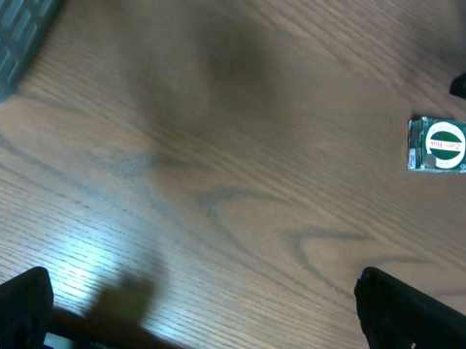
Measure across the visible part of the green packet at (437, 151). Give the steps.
Actual span: about 6.3 cm
Opposite edges: (437, 172), (439, 119)
Apparent span = sqrt((439 - 437)^2 + (172 - 119)^2) = 53 px
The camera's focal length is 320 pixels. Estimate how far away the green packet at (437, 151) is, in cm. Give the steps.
Depth = focal length * actual span / apparent span = 320 * 6.3 / 53 = 38.0 cm
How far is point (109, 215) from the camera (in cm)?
32.5
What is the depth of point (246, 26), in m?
0.360
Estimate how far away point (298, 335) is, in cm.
35.5
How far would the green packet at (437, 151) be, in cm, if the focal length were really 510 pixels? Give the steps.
Depth = focal length * actual span / apparent span = 510 * 6.3 / 53 = 60.6 cm
